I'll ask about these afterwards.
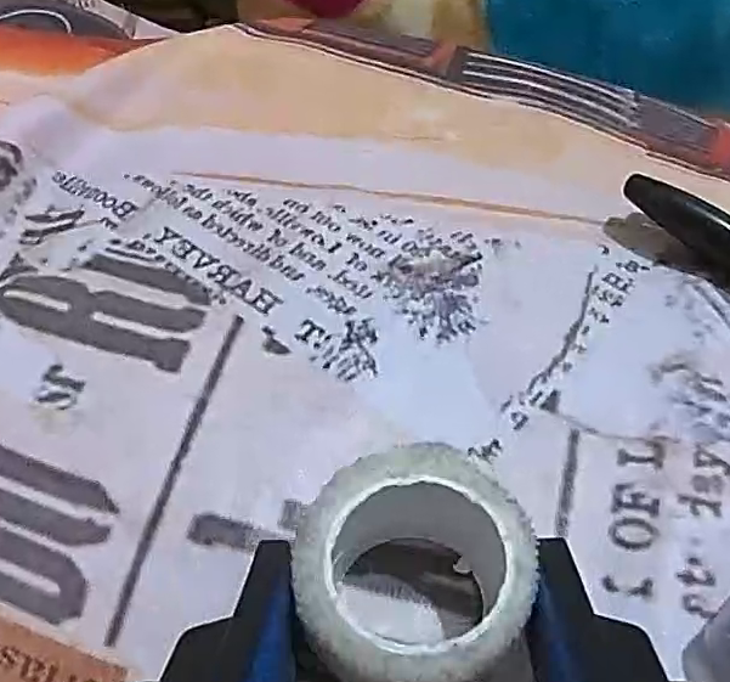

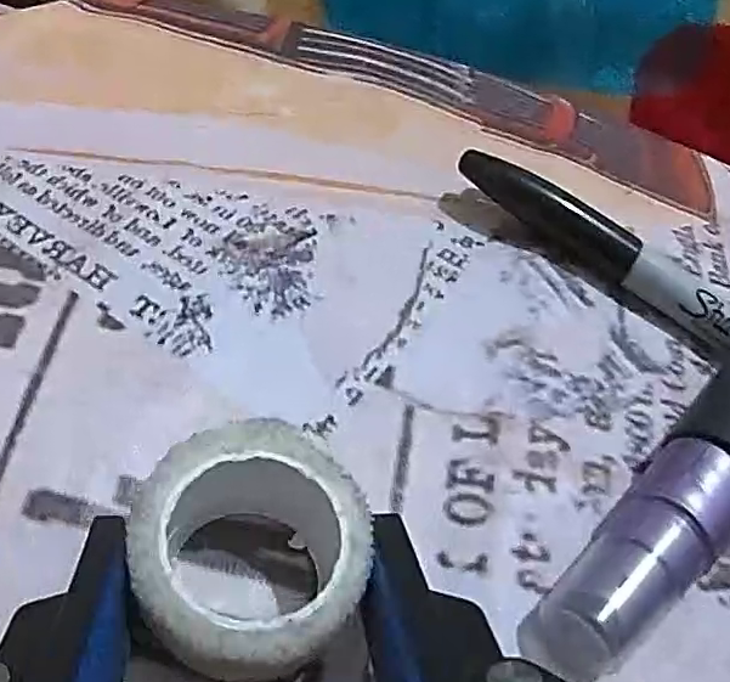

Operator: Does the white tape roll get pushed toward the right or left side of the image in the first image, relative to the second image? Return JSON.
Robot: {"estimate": "right"}
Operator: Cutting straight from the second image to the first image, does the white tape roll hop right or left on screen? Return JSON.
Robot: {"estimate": "right"}
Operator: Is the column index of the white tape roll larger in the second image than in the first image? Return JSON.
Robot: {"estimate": "no"}
